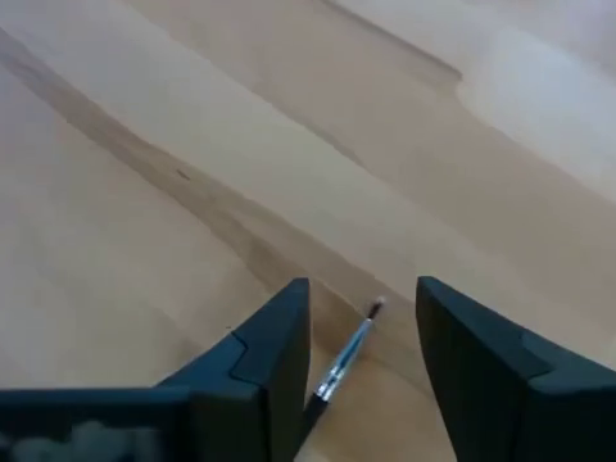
Input: For the TCP to reach the mid-table brush at x=340, y=366, what translation is needed in the TCP frame (cm)? Reply in plain English.
Output: About 0.7 centimeters left, 3.9 centimeters down and 2.1 centimeters forward.
